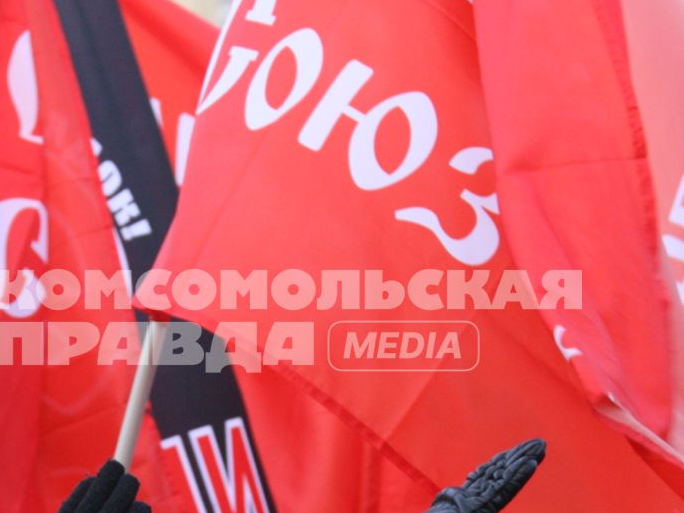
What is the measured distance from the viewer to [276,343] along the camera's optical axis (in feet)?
35.2

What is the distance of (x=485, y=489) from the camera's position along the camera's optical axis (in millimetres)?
8045

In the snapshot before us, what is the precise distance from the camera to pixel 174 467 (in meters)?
14.0

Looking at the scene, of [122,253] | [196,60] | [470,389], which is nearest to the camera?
[470,389]

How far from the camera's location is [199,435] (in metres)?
14.2

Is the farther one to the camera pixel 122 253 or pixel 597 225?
pixel 122 253

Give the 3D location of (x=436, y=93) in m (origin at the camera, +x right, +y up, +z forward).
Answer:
(0.23, 0.40, 11.69)

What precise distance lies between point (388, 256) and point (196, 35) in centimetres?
708

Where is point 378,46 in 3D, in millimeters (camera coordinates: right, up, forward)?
(89, 515, 11781)

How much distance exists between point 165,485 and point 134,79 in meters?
3.38

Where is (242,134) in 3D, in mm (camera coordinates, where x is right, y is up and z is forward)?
(-240, 294, 11565)

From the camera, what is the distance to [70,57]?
51.2ft

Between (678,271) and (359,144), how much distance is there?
178cm

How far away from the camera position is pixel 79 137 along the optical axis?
548 inches

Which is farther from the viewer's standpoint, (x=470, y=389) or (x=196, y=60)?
(x=196, y=60)

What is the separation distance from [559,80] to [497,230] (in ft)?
1.26

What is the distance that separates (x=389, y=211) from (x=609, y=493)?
879 millimetres

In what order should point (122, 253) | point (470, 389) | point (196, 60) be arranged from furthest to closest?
1. point (196, 60)
2. point (122, 253)
3. point (470, 389)

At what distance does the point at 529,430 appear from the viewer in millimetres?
10967

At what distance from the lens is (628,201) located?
11.2 m

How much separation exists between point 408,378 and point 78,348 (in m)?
2.67

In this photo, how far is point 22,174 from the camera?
44.8ft
